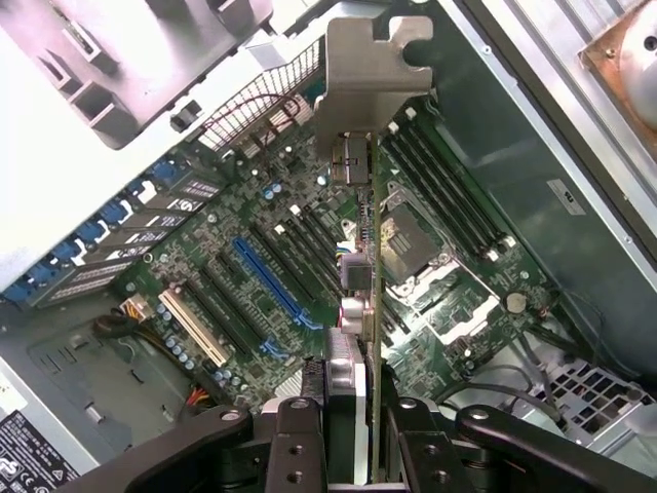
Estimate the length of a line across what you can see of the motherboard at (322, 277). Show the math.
Real size ≈ 31.9 cm
Edges: (185, 367), (473, 181)
Size in the image = √((473 - 185)² + (367 - 181)²) = 343 px
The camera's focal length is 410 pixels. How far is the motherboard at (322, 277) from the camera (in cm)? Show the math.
Distance = focal length × real size / size in the image = 410 × 31.9 / 343 = 38.1 cm
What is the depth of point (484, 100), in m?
0.260
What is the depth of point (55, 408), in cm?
24.0
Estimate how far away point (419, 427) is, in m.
0.095
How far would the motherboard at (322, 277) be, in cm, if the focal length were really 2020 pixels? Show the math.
Distance = focal length × real size / size in the image = 2020 × 31.9 / 343 = 187.9 cm
